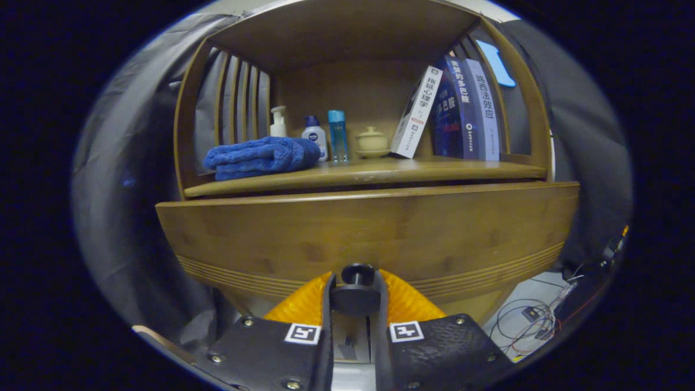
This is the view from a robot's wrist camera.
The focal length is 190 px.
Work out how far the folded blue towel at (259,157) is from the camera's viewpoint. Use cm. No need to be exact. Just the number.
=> 25
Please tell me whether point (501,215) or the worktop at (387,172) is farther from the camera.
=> worktop at (387,172)
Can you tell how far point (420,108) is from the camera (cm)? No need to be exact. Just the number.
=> 32
